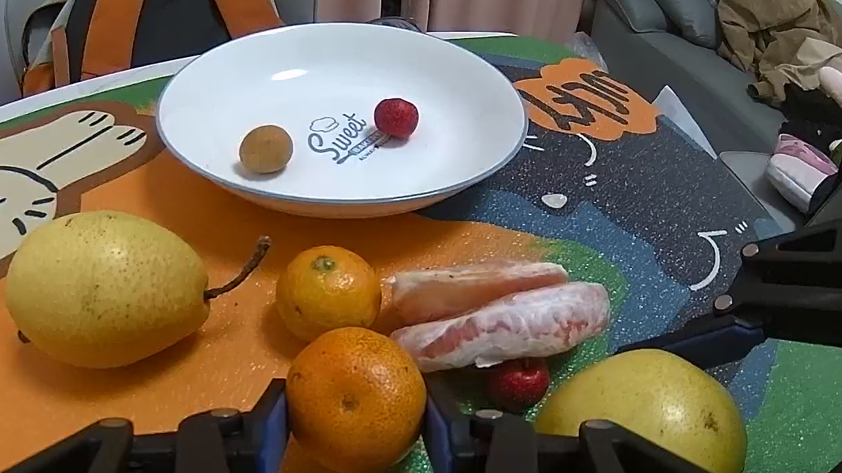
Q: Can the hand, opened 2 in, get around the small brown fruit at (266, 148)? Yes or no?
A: yes
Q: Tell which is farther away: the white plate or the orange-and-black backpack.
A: the orange-and-black backpack
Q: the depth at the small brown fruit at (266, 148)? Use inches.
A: 10.0 in
